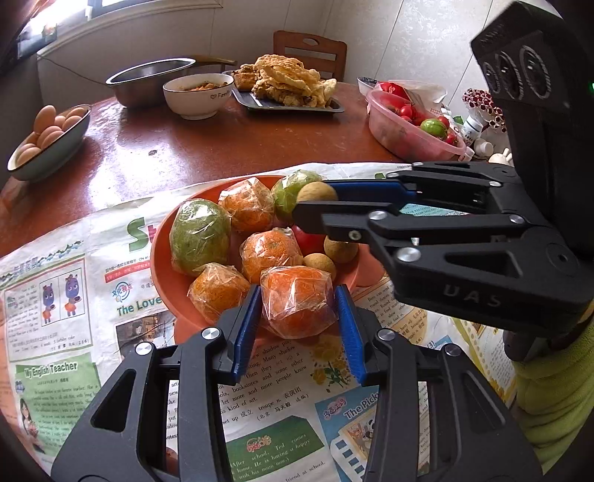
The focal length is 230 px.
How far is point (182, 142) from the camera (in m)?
0.255
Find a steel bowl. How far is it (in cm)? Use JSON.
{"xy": [137, 86], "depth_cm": 24.9}
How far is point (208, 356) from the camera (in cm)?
6.7
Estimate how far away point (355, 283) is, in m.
0.150
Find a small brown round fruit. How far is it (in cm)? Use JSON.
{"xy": [341, 251], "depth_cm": 15.9}
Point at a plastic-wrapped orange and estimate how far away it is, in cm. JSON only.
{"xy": [297, 295], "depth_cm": 10.2}
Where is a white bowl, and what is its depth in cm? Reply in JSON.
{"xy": [196, 104], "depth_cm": 26.2}
